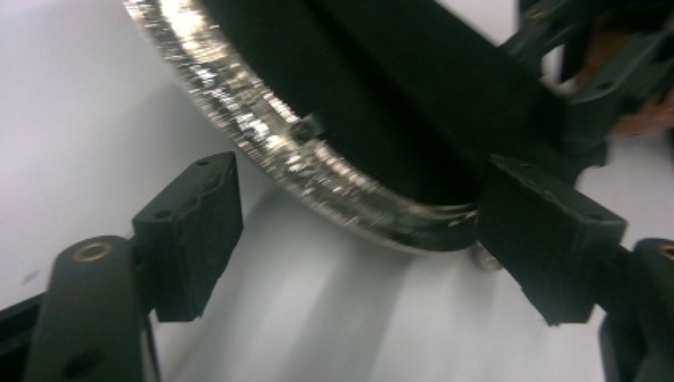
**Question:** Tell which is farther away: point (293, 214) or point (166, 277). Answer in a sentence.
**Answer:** Point (293, 214), it's more distant.

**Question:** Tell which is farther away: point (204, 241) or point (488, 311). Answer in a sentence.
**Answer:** Point (488, 311), it's more distant.

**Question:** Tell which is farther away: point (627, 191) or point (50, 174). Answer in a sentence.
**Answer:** Point (627, 191), it's more distant.

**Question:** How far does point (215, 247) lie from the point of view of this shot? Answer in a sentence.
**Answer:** I'd say 3.2 inches.

